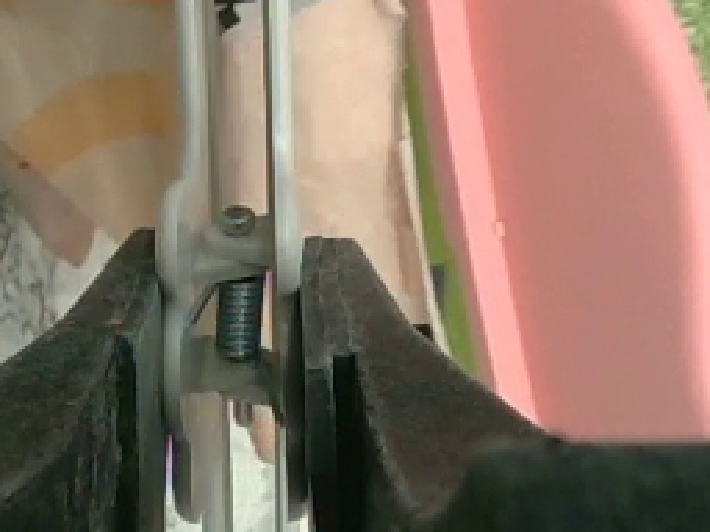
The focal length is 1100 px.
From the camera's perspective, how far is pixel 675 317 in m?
0.290

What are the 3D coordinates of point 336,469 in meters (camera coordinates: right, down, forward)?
(-0.002, 0.019, 0.110)

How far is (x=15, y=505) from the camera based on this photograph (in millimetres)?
64

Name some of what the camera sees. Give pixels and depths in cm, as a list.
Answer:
- grey metal spring clip [239,253]: 13.4 cm

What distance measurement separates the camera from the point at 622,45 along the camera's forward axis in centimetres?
27.5

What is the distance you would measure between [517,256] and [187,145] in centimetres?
19.8

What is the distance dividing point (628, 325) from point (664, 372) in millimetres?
15

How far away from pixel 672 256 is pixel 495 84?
0.219ft

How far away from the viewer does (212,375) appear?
0.443ft

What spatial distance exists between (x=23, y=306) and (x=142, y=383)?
0.752 ft

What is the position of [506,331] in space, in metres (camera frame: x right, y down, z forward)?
(0.044, 0.018, 0.327)

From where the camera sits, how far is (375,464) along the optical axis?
82mm

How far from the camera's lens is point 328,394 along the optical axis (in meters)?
0.108

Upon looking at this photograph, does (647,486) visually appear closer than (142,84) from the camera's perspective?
Yes

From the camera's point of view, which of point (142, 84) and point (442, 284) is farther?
point (442, 284)

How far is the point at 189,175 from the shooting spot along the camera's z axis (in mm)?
135

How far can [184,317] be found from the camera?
0.439ft

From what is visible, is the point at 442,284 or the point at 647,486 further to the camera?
the point at 442,284
